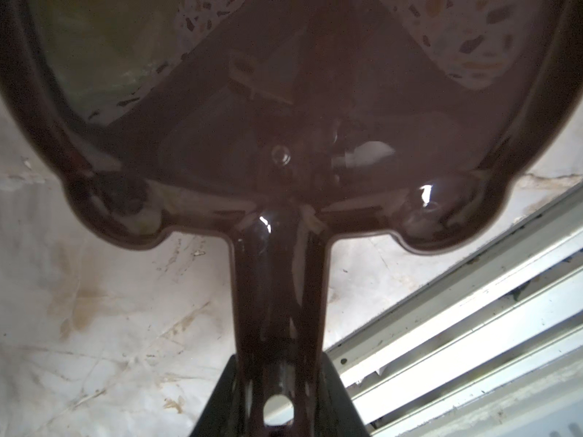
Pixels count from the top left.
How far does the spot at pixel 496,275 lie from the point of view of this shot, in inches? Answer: 4.7 inches.
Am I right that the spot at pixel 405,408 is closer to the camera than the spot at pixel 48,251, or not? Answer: Nope.
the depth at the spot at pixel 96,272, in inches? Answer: 4.5 inches.
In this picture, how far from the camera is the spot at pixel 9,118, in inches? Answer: 3.8 inches.
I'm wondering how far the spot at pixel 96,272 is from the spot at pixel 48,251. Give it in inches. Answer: 1.0 inches.
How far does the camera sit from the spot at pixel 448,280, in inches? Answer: 4.8 inches.
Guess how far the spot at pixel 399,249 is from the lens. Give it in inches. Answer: 4.5 inches.
